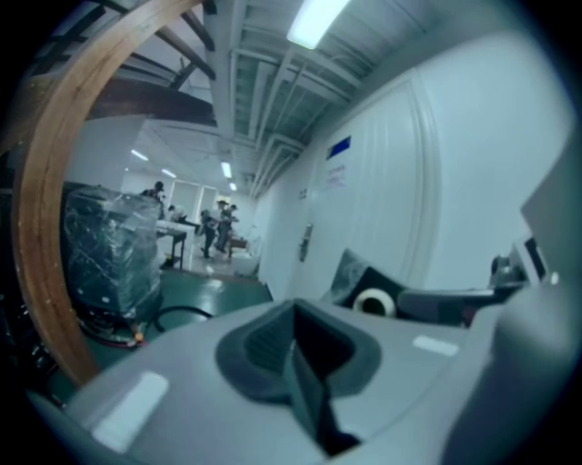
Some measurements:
- pixel (x=369, y=171) depth (from camera) (m): 0.65
- more distant: pixel (x=389, y=286) or pixel (x=278, y=147): pixel (x=278, y=147)
- pixel (x=230, y=262) z-depth (m): 3.50
- est. distance pixel (x=230, y=262) to pixel (x=389, y=286) (m): 3.87
- camera range to pixel (x=214, y=268) (m): 2.85
- pixel (x=184, y=172) depth estimate (m): 3.31
- depth of pixel (x=359, y=146) (m): 0.74
- dist pixel (x=184, y=172) to pixel (x=214, y=268) (m): 3.07
